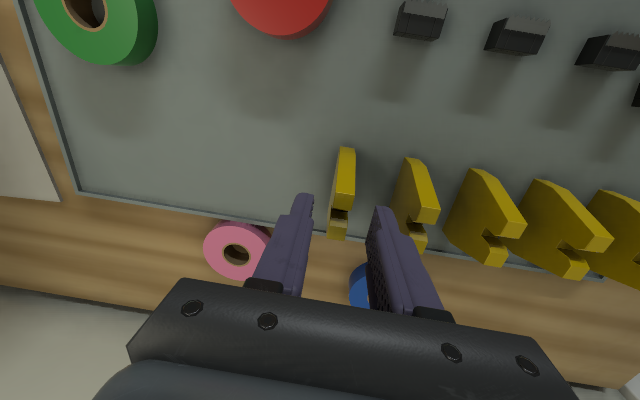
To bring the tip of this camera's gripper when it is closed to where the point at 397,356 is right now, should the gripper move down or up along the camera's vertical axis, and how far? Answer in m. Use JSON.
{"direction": "down", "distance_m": 0.023}

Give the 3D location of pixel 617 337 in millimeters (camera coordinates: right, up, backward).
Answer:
(330, -152, -273)

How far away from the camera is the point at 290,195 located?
0.219m

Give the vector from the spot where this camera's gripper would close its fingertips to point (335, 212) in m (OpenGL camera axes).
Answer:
(-0.002, 0.003, -0.014)

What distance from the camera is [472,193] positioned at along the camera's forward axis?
185 mm

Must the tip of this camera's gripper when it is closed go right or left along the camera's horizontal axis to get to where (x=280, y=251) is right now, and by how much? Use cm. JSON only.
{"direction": "left", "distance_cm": 2.8}

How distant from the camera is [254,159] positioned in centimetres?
20.7

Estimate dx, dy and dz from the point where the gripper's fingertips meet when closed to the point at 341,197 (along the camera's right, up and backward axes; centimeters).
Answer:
(0.0, 1.3, 0.5)

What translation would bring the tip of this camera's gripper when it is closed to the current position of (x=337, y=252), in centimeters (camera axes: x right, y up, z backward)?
(0.5, -4.2, -9.9)

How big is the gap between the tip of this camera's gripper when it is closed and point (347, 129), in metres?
0.077

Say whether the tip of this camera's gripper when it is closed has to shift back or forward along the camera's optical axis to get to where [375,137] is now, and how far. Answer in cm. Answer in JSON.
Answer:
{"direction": "forward", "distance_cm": 3.9}

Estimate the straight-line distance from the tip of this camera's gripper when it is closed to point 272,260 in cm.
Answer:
7.1

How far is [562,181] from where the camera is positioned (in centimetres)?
19.5

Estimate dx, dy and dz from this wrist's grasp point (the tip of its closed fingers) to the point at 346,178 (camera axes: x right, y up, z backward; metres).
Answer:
(0.004, 0.026, -0.005)

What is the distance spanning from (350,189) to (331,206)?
24 millimetres

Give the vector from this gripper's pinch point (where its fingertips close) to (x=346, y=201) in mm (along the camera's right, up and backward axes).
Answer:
(3, 11, 4)

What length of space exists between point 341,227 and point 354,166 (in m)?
0.043

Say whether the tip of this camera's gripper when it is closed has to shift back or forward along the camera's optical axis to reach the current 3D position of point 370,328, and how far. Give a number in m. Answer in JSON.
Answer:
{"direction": "back", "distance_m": 0.093}

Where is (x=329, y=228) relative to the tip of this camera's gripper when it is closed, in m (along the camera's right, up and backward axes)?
(-0.007, -0.006, -0.005)
